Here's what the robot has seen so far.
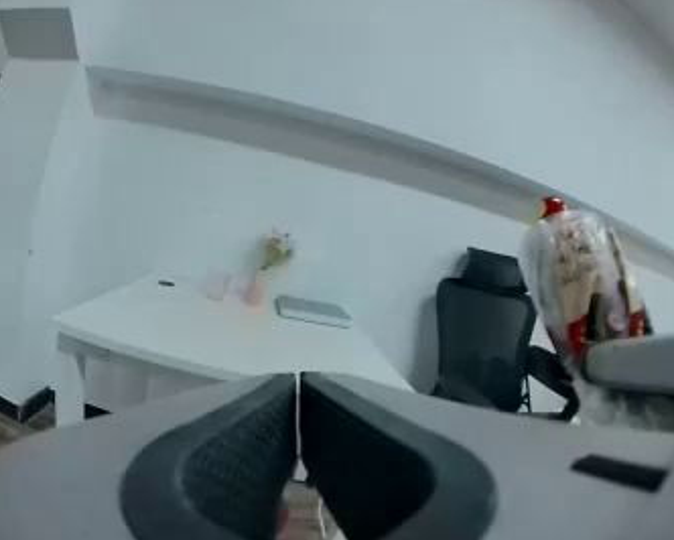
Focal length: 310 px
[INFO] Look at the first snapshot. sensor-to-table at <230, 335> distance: 745 mm
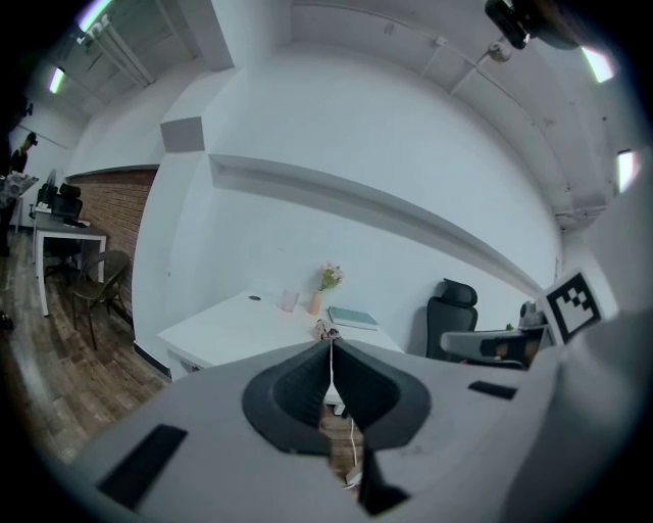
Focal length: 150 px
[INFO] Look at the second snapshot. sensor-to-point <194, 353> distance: 262 mm
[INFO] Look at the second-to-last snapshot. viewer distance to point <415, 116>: 1037 mm
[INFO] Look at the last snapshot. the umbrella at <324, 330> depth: 520 mm
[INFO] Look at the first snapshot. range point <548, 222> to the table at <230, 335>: 712 mm
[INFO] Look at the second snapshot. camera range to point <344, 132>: 733 mm
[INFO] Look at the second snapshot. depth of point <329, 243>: 894 mm
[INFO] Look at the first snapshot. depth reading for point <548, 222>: 206 mm
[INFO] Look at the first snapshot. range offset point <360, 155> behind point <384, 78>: 177 mm
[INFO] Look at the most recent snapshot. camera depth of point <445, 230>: 917 mm
